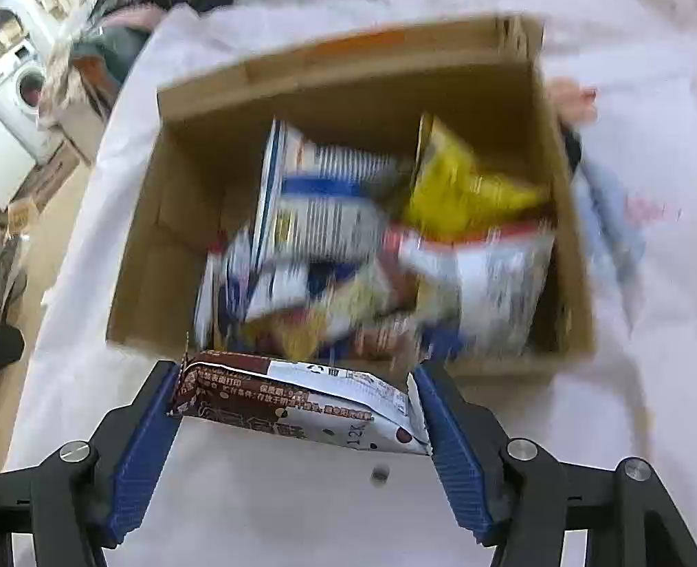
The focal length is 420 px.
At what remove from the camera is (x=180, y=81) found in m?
0.33

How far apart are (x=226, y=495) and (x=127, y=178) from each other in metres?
0.41

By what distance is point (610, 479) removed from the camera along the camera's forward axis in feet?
0.24

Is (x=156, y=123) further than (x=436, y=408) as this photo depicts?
Yes

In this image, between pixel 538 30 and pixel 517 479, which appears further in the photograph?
pixel 538 30

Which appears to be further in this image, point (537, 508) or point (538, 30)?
point (538, 30)

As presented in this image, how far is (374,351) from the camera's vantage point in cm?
26.1

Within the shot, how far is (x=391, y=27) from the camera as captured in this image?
1.262 feet

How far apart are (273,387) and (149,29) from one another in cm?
68.9

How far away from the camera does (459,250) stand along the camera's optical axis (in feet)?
0.78

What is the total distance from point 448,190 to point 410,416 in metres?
0.18

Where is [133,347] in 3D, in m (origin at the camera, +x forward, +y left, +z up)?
(0.259, 0.145, -0.045)

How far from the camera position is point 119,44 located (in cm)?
50.2

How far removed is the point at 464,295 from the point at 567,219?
0.07 m

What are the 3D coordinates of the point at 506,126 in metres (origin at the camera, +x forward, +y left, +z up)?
(0.291, -0.123, 0.116)

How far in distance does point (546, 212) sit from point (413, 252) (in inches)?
3.45

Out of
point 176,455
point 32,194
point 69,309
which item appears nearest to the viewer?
point 176,455

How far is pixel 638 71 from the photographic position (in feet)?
1.16

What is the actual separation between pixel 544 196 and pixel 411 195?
3.51 inches

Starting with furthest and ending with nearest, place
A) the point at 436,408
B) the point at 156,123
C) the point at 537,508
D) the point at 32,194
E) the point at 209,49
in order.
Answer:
the point at 32,194, the point at 209,49, the point at 156,123, the point at 436,408, the point at 537,508

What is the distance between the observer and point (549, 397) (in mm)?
240

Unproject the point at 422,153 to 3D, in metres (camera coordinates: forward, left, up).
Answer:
(0.270, -0.050, 0.085)

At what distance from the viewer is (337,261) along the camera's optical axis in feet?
0.95
